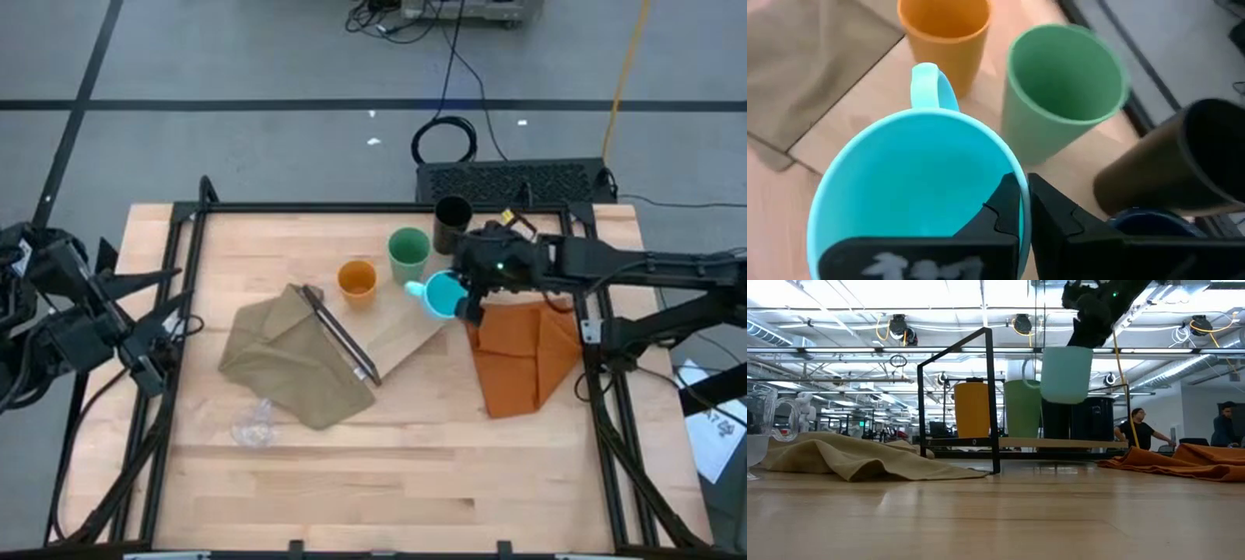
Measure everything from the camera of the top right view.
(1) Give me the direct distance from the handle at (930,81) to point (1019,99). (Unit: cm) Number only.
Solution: 6.0
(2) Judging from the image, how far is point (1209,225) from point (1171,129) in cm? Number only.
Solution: 20.4
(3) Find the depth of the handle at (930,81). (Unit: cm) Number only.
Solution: 11.7
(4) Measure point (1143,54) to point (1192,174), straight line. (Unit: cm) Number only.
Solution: 176.2
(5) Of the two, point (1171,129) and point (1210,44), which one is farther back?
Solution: point (1210,44)
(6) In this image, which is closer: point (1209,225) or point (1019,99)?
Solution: point (1019,99)
